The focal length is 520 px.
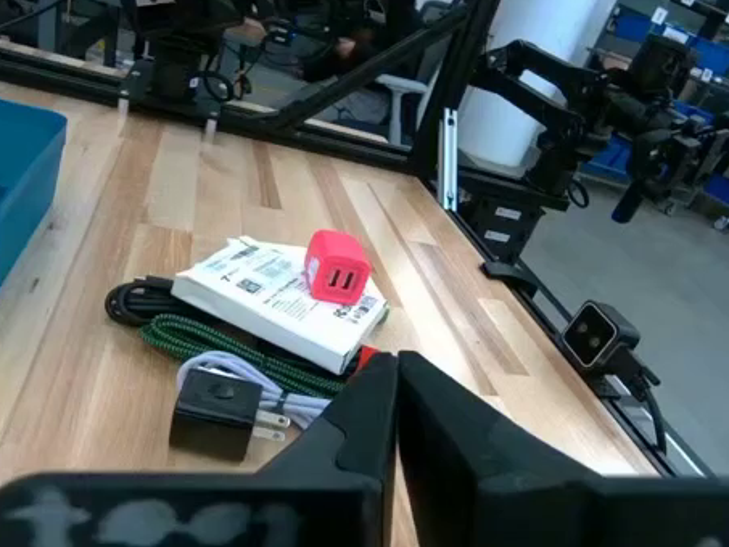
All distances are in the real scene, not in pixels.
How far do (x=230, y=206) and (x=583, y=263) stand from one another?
3005 mm

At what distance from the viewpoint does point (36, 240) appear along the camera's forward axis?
1.192 ft

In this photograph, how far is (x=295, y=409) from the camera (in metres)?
0.28

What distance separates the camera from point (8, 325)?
288 millimetres

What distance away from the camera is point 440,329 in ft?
1.44

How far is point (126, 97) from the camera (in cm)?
64.3

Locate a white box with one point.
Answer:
[269, 288]

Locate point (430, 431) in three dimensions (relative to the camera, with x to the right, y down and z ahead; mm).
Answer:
(10, 23, 76)

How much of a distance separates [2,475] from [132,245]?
0.707 feet

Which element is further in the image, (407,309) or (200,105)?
(200,105)

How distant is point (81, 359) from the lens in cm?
28.4

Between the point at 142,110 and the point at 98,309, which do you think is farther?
the point at 142,110

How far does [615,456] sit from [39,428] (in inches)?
14.01

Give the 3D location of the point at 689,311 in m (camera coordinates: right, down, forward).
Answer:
(1.833, 0.215, 2.957)

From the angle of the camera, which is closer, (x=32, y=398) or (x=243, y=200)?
(x=32, y=398)

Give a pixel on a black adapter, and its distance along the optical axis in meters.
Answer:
(216, 423), 0.243 meters

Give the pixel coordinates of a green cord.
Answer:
(213, 338)

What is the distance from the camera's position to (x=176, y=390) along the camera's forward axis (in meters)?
0.29

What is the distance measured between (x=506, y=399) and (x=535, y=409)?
0.075 feet

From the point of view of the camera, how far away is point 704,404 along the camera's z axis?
2.11 m
